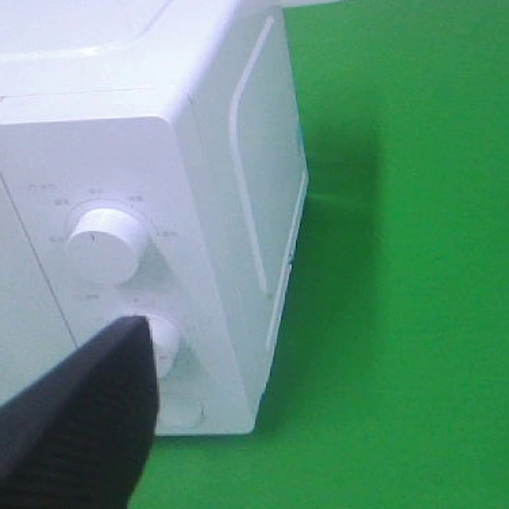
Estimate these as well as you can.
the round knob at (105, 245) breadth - 3.5 cm.
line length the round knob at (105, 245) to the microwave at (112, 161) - 4.3 cm.
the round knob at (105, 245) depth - 33.3 cm.
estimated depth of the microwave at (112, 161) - 32.4 cm.
